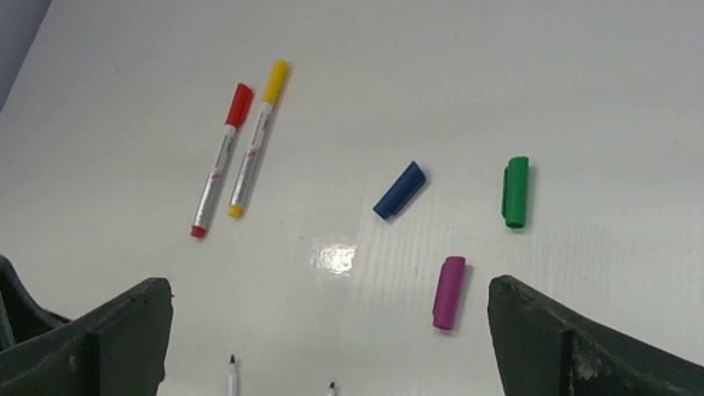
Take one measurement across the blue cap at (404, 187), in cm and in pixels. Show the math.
True size ~ 4.1 cm
Opposite edges: (380, 217), (421, 168)
Apparent size = sqrt((421 - 380)**2 + (217 - 168)**2) = 64 px
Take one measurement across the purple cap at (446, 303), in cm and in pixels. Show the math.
True size ~ 4.2 cm
Opposite edges: (441, 330), (455, 257)
Apparent size = sqrt((455 - 441)**2 + (330 - 257)**2) = 74 px
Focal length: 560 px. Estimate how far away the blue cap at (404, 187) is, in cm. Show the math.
Depth = focal length * true size / apparent size = 560 * 4.1 / 64 = 35.9 cm
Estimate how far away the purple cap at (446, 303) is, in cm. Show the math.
Depth = focal length * true size / apparent size = 560 * 4.2 / 74 = 31.8 cm
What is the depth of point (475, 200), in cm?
34.1
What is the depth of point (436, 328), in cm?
32.1
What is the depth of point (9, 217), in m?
0.621
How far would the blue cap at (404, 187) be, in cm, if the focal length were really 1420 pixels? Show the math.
Depth = focal length * true size / apparent size = 1420 * 4.1 / 64 = 91.0 cm
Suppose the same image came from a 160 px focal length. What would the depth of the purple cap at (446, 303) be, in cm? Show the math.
Depth = focal length * true size / apparent size = 160 * 4.2 / 74 = 9.1 cm
